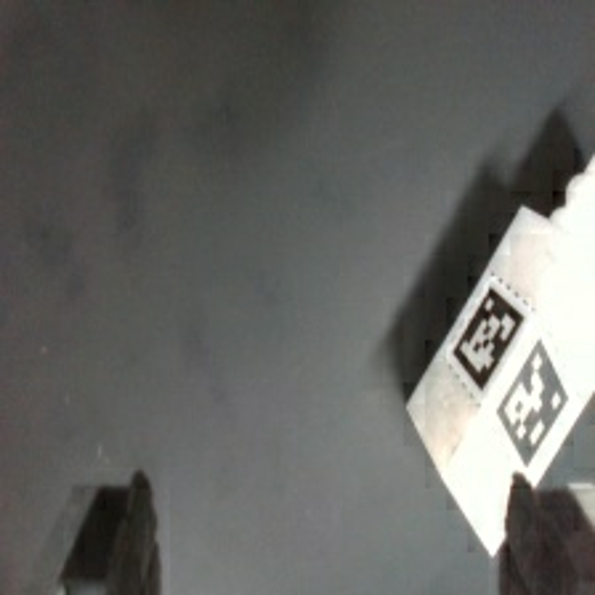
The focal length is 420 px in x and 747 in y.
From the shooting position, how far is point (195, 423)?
0.16 m

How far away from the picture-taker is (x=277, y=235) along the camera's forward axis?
0.489 feet

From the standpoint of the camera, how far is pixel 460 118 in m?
0.15

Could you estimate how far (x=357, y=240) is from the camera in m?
0.15

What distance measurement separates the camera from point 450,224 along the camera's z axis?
0.16 metres

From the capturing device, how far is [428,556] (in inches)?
7.27

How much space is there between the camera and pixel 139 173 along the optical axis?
0.452ft

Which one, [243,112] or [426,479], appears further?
[426,479]

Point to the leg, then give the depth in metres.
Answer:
(500, 373), 0.138 metres

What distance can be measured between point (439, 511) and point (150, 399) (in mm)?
122

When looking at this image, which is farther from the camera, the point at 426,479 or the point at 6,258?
the point at 426,479

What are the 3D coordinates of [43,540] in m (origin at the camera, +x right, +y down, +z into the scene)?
(-0.094, 0.051, 0.153)

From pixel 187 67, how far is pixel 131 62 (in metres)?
0.02

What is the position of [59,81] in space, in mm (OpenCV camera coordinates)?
(-75, -37, 130)

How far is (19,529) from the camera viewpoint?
151 millimetres

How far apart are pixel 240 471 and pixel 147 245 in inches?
2.33

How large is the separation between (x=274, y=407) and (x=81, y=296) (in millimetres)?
71
